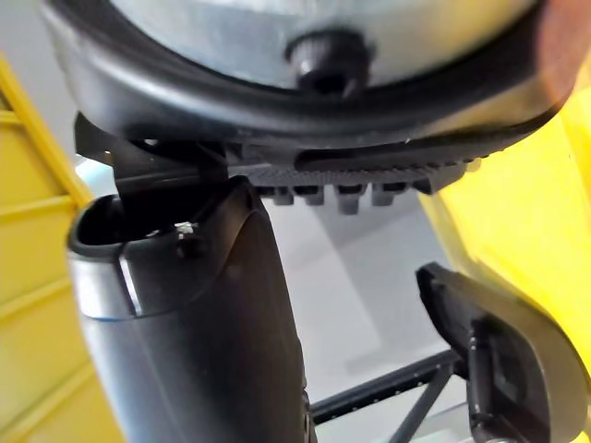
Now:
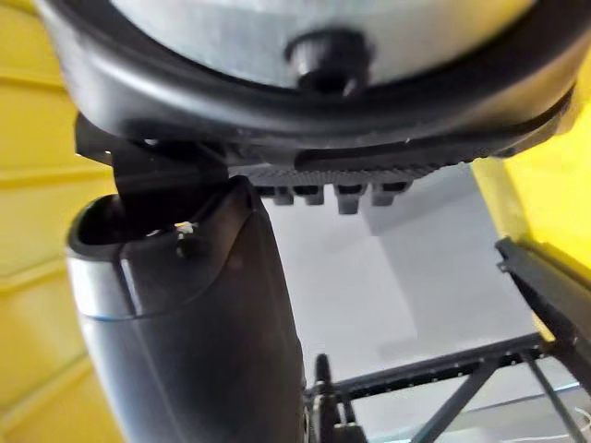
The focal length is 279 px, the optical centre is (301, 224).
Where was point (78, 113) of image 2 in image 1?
on the gripper
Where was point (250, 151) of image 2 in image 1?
on the gripper
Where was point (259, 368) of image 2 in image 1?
on the gripper
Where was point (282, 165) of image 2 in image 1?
on the gripper
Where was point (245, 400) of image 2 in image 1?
on the gripper
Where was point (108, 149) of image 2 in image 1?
on the gripper
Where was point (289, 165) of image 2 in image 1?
on the gripper
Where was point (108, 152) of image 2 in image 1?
on the gripper
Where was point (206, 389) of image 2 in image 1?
on the gripper
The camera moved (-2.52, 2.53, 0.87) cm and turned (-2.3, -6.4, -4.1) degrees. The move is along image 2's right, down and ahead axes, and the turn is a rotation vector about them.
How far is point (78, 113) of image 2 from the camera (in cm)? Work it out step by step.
In image 1: it moves with the camera, so can't triangulate
Depth ≈ 6.3 cm
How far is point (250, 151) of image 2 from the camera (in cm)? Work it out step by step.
In image 1: it moves with the camera, so can't triangulate
Depth ≈ 7.0 cm
